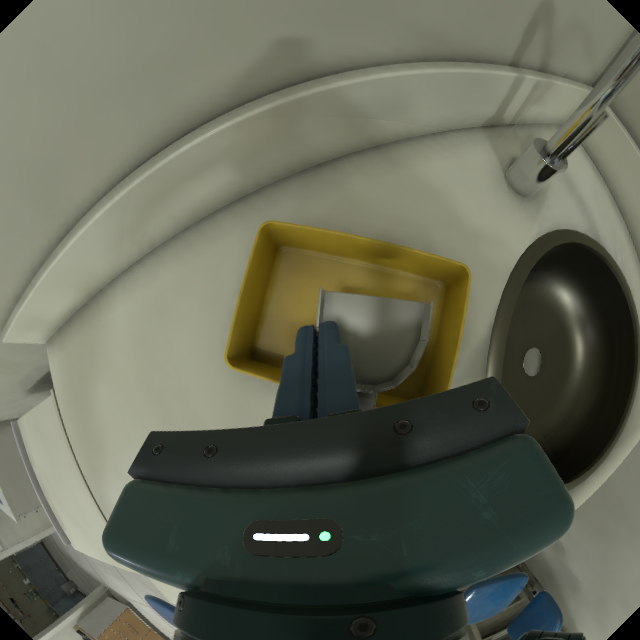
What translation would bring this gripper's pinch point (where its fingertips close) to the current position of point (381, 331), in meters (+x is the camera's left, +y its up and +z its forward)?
(-0.038, 0.003, 0.007)

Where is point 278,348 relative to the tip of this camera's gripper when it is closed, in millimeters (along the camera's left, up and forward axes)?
(38, -16, 83)

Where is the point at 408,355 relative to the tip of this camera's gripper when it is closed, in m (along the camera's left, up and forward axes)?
(-0.056, -0.012, 0.003)

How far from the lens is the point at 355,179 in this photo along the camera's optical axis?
9.58 inches

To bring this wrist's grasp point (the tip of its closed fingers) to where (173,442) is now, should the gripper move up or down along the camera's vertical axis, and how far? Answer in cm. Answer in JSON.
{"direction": "down", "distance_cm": 2.7}

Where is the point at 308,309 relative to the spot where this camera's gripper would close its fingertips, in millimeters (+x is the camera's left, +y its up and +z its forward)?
(11, 20, 83)

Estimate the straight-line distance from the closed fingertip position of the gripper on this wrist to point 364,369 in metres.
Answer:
0.035

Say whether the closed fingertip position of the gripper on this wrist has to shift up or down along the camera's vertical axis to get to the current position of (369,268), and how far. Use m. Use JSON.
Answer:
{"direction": "up", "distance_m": 0.058}

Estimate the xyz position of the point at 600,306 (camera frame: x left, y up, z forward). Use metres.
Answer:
(-0.477, 0.023, 0.252)

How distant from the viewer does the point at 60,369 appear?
279mm

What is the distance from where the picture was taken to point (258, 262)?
0.204m

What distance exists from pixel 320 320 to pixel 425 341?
6.3 centimetres

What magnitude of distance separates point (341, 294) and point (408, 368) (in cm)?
6.3

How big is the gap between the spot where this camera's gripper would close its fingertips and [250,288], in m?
0.083

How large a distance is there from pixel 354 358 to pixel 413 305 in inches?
1.99

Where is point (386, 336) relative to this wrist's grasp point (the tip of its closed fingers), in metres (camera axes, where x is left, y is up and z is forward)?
(-0.042, 0.000, 0.006)

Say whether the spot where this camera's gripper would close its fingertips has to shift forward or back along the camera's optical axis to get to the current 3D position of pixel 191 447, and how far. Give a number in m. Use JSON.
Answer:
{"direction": "back", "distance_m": 0.091}

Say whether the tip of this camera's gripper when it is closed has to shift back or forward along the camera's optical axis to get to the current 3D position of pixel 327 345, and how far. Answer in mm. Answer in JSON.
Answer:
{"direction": "back", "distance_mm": 31}

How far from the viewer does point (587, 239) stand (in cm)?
20.2

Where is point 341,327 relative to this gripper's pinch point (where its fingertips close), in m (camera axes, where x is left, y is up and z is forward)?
(-0.013, 0.006, 0.010)
